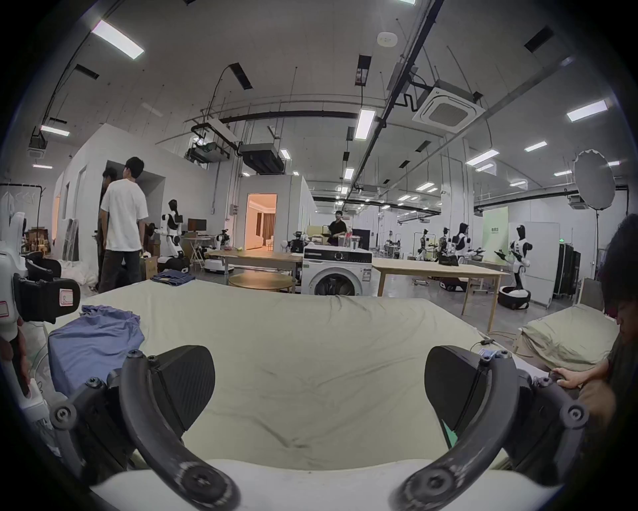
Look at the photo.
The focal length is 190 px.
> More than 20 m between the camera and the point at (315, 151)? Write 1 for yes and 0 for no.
0
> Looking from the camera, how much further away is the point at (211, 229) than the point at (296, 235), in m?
2.65 m
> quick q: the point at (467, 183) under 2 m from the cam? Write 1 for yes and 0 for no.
0
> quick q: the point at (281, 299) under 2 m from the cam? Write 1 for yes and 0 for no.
1
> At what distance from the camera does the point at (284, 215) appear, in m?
6.46 m
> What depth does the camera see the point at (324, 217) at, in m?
8.03 m
